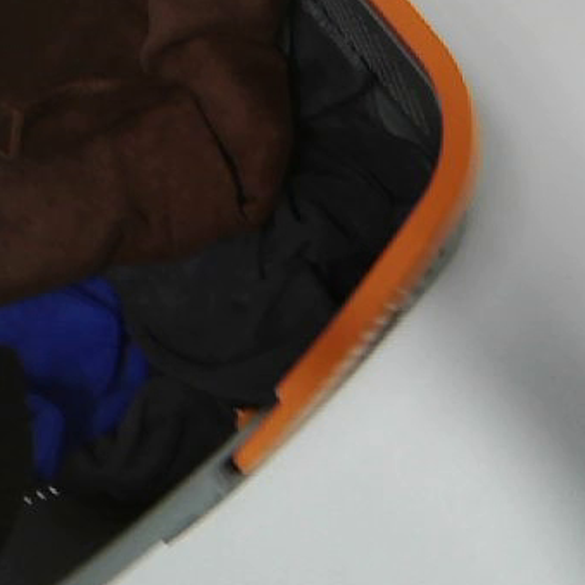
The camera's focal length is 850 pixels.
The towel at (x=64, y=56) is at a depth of 44.4 centimeters.
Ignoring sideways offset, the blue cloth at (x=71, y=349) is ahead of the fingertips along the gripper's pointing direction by 25.8 centimeters.
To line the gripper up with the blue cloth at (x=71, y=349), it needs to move 13.2 centimeters to the left.
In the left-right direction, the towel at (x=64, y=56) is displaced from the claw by 14.5 centimeters to the left.
